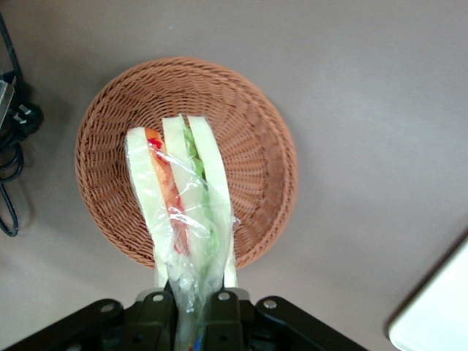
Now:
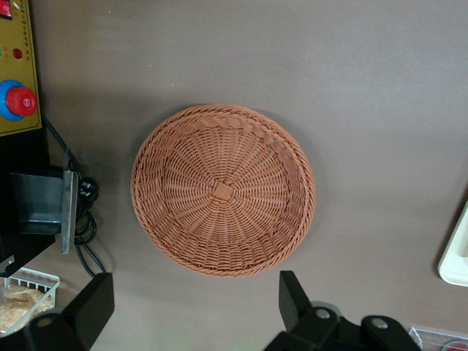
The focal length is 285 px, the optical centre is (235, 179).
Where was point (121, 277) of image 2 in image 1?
[36, 235]
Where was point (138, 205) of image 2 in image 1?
[81, 154]
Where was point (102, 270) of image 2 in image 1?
[13, 221]
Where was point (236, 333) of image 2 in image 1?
hidden
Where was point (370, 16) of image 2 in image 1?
[416, 31]
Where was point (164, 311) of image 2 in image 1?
[75, 290]
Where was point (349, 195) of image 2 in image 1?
[325, 222]
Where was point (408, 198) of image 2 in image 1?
[385, 245]
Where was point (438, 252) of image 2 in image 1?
[394, 311]
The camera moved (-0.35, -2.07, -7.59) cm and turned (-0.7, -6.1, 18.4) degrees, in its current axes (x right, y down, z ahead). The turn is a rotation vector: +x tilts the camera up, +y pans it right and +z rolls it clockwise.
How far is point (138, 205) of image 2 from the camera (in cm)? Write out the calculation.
In image 1: (81, 154)
Lens distortion: small
With the camera's turn undone = (81, 154) rotated by (0.7, 6.1, -18.4) degrees = (117, 195)
Parallax in x = 117 - 138 = -21 px
Pixels from centre = 117 - 235 = -118 px
Depth = (focal length × move right - pixels from centre × move ahead) / parallax = (285 × (-0.35) - (-118) × (-7.59)) / (-21) = (-99.75 - 895.62) / (-21) = -995.37 / (-21) = 47.4 cm
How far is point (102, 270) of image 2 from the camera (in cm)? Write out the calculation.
In image 1: (13, 221)
Lens distortion: small
With the camera's turn undone = (13, 221) rotated by (0.7, 6.1, -18.4) degrees = (80, 273)
Parallax in x = 80 - 102 = -22 px
Pixels from centre = 80 - 235 = -155 px
Depth = (focal length × move right - pixels from centre × move ahead) / parallax = (285 × (-0.35) - (-155) × (-7.59)) / (-22) = (-99.75 - 1176.45) / (-22) = -1276.2 / (-22) = 58.0 cm
